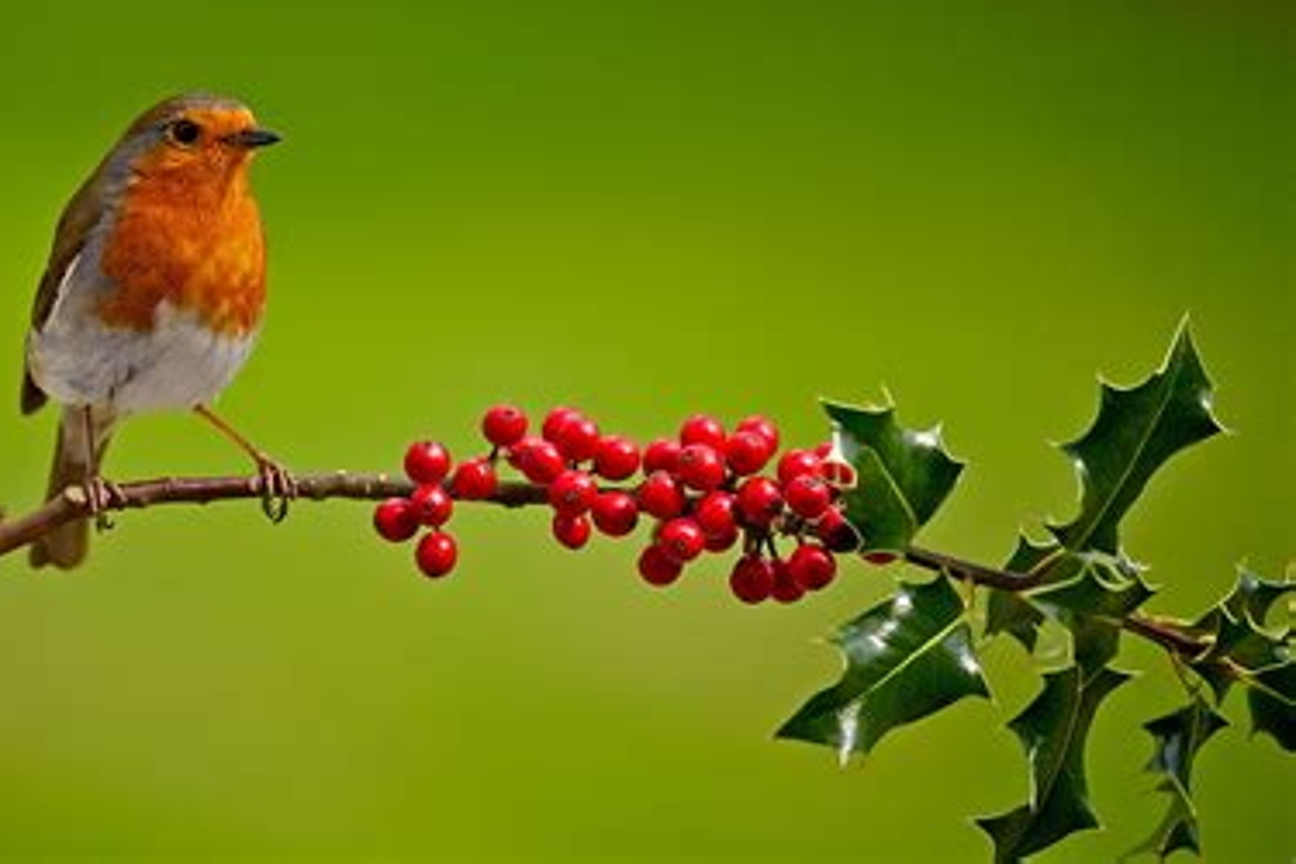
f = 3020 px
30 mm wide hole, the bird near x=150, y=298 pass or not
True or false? False.
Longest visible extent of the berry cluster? 109 mm.
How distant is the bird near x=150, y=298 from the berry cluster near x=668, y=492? 280 mm.
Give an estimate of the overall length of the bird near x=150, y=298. 159 mm.
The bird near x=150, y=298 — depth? 983 mm.
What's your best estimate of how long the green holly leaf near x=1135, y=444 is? 58 mm.
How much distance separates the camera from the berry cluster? 755 mm.
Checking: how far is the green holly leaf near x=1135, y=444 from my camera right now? 747 mm.
